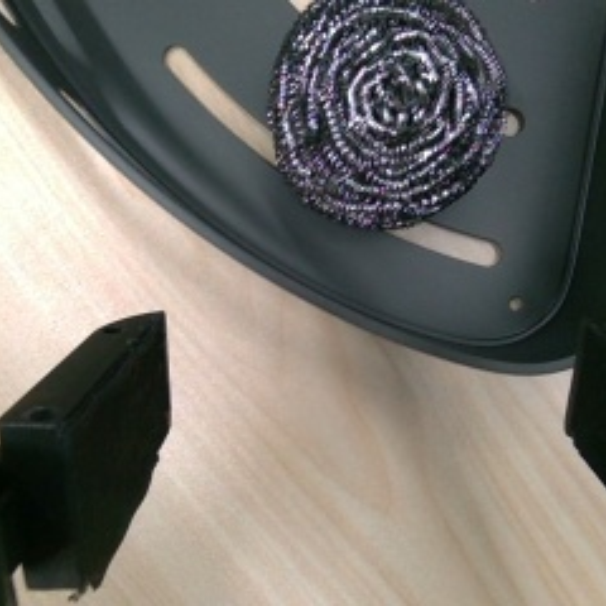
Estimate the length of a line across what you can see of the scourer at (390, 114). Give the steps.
Actual span ≈ 5.8 cm
Endpoints: (268, 114), (506, 114)
Apparent span = 506 - 268 = 238 px
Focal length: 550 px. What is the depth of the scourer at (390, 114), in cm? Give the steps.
Depth = focal length · actual span / apparent span = 550 · 5.8 / 238 = 13.4 cm
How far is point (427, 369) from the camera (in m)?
0.175
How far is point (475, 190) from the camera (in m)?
0.169
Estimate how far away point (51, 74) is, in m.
0.145
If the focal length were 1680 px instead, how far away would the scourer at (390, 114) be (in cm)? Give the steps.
Depth = focal length · actual span / apparent span = 1680 · 5.8 / 238 = 40.9 cm
